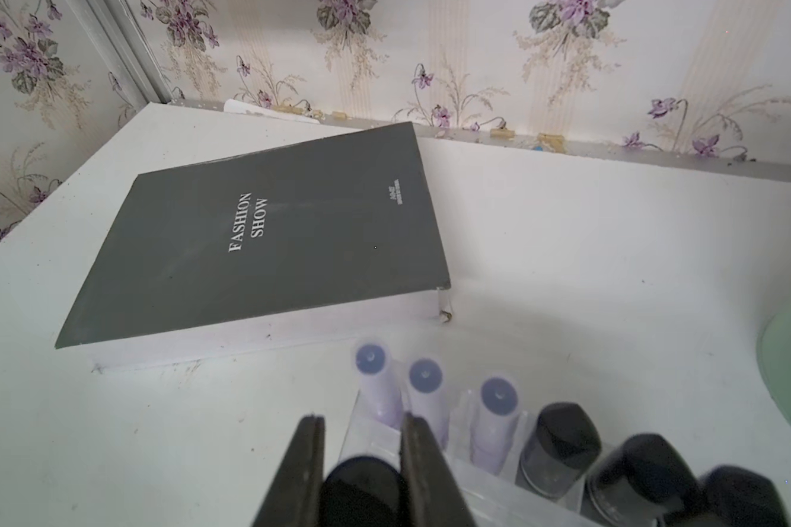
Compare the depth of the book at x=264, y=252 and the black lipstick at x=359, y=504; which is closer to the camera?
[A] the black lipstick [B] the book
A
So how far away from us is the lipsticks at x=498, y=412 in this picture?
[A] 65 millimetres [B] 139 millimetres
B
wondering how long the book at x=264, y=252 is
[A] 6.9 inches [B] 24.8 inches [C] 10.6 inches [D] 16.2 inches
C
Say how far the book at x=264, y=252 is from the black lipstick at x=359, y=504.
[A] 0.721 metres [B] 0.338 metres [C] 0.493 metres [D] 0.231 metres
D
